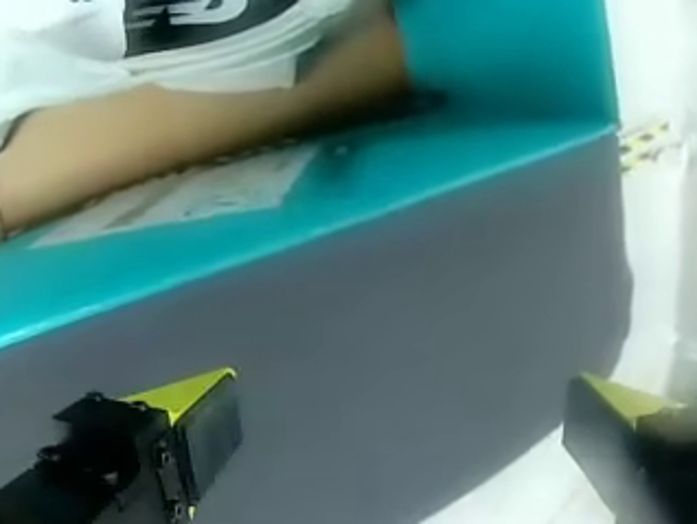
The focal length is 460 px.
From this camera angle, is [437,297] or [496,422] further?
[496,422]

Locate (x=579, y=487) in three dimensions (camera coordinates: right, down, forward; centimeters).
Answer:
(125.5, 133.6, 218.3)

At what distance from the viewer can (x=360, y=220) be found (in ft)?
0.385

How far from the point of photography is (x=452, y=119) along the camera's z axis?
21.0cm

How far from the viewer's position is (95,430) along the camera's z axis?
69mm

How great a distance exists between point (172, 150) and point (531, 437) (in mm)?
431

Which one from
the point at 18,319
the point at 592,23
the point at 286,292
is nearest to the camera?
the point at 18,319

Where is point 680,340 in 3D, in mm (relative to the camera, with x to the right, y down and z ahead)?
(1842, 506, 2103)

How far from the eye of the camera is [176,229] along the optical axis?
0.131 m

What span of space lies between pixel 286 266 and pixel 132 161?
0.361 feet

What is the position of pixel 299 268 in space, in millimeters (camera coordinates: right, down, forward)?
(-30, 4, 283)

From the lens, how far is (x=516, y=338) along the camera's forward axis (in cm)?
37.7

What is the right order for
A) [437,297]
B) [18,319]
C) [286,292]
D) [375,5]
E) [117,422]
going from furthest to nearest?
[437,297] > [286,292] > [375,5] > [18,319] > [117,422]

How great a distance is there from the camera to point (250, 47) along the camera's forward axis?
0.152 metres

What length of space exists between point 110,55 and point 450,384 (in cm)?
33.0

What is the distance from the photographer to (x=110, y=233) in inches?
5.62

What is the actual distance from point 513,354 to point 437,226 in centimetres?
15.3

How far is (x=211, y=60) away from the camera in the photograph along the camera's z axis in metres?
0.151

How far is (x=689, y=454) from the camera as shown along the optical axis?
5.9 cm

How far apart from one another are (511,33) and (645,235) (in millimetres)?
1883

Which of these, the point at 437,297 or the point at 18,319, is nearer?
the point at 18,319

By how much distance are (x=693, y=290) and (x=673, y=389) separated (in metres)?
0.715

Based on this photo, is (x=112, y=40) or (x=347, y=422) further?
(x=347, y=422)
